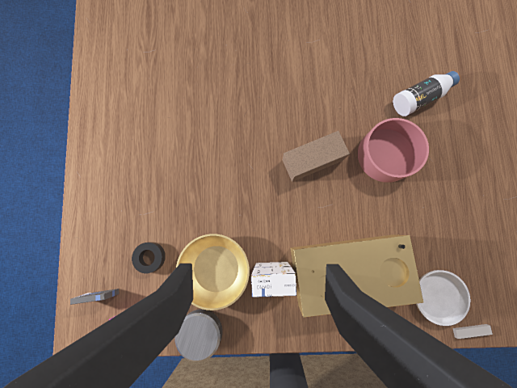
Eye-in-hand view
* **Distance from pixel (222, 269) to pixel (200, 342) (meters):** 0.134 m
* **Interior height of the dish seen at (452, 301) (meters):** 0.014 m
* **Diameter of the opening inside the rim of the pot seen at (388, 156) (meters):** 0.110 m
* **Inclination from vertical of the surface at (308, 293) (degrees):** 90 degrees
